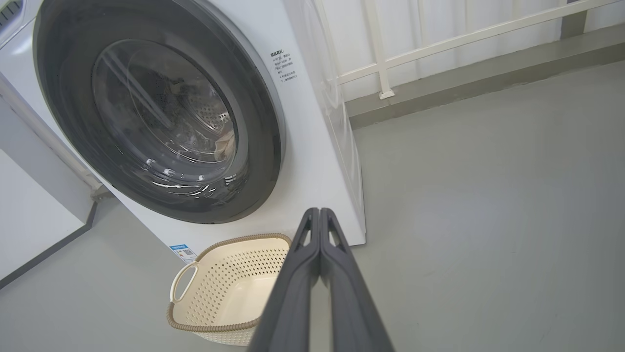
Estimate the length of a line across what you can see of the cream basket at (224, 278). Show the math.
Real size ≈ 22.5 cm
Edges: (201, 336), (242, 237)
Size in pixels = sqrt((242 - 201)^2 + (336 - 237)^2) = 107 px
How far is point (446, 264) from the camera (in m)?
0.490
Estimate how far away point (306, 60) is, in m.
0.378
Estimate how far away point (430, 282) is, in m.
0.472
